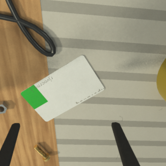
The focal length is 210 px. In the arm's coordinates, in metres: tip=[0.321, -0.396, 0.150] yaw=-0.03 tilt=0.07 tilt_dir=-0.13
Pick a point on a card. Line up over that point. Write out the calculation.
Card: pixel (63, 89)
Where the gripper would land: (60, 81)
Error right in the image ≈ 0.003 m
Error up in the image ≈ -0.011 m
Image right, in the arm's axes = (cos(yaw), sin(yaw)) = (cos(-0.03), sin(-0.03)) = (1.000, -0.030)
Image up, in the arm's axes = (-sin(yaw), cos(yaw)) = (0.030, 1.000)
Move = error right × image right + error up × image up = 0.003 × (1.000, -0.030) + (-0.011) × (0.030, 1.000) = (0.003, -0.011) m
Target = tip + move = (0.321, -0.396) + (0.003, -0.011) = (0.324, -0.407) m
Distance to move = √(0.003² + (-0.011)²) = 0.011 m
Lined up already (within 0.02 m)? 0.011 < 0.02, so yes
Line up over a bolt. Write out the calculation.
Bolt: pixel (42, 153)
Where the gripper would land: (60, 81)
Error right in the image ≈ -0.028 m
Error up in the image ≈ -0.108 m
Image right, in the arm's axes = (cos(yaw), sin(yaw)) = (cos(-0.03), sin(-0.03)) = (1.000, -0.030)
Image up, in the arm's axes = (-sin(yaw), cos(yaw)) = (0.030, 1.000)
Move = error right × image right + error up × image up = -0.028 × (1.000, -0.030) + (-0.108) × (0.030, 1.000) = (-0.031, -0.107) m
Target = tip + move = (0.321, -0.396) + (-0.031, -0.107) = (0.290, -0.503) m
Distance to move = √((-0.031)² + (-0.107)²) = 0.111 m
Lined up already (within 0.02 m)? 0.111 ≥ 0.02, so no
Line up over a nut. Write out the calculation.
Nut: pixel (0, 110)
Where the gripper would land: (60, 81)
Error right in the image ≈ -0.074 m
Error up in the image ≈ -0.034 m
Image right, in the arm's axes = (cos(yaw), sin(yaw)) = (cos(-0.03), sin(-0.03)) = (1.000, -0.030)
Image up, in the arm's axes = (-sin(yaw), cos(yaw)) = (0.030, 1.000)
Move = error right × image right + error up × image up = -0.074 × (1.000, -0.030) + (-0.034) × (0.030, 1.000) = (-0.075, -0.032) m
Target = tip + move = (0.321, -0.396) + (-0.075, -0.032) = (0.246, -0.428) m
Distance to move = √((-0.075)² + (-0.032)²) = 0.082 m
Lined up already (within 0.02 m)? 0.082 ≥ 0.02, so no
